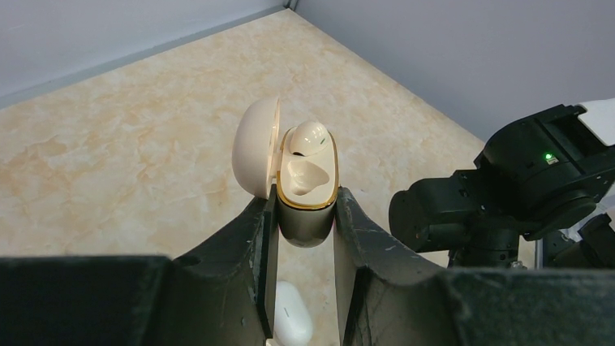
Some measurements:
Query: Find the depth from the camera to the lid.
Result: approximately 12.4 centimeters
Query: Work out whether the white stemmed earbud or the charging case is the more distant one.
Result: the white stemmed earbud
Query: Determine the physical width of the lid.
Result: approximately 1.4 centimeters
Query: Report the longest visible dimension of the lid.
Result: approximately 3.5 centimeters
